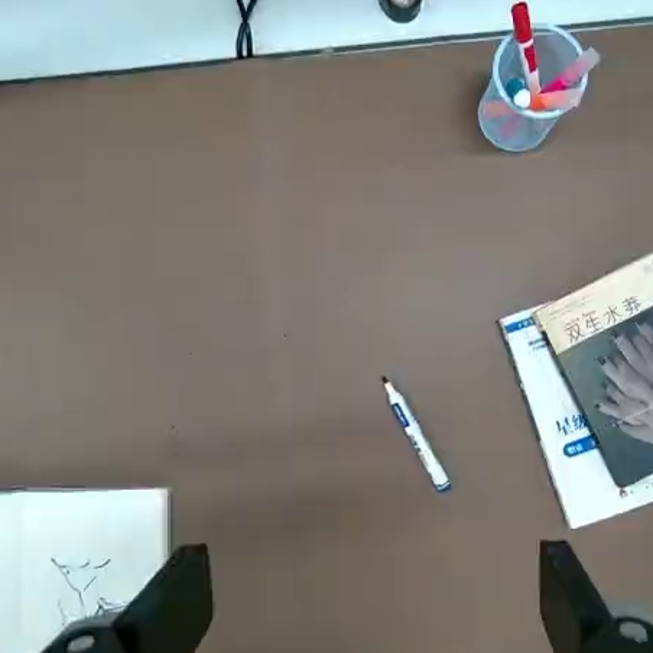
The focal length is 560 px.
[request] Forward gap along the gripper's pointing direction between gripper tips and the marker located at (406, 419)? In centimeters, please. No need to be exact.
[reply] 43cm
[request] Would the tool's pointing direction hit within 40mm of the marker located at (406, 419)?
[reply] no
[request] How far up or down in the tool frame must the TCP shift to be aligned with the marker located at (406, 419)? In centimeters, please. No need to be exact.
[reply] down by 7cm
